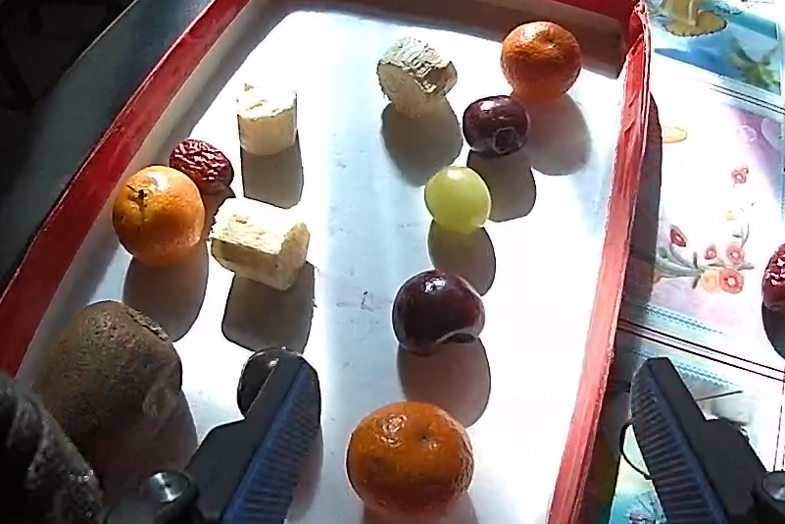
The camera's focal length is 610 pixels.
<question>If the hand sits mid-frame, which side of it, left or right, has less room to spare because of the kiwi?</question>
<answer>left</answer>
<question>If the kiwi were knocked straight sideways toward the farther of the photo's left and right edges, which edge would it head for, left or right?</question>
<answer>right</answer>
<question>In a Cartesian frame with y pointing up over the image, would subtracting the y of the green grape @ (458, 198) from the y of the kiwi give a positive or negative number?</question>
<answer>negative</answer>
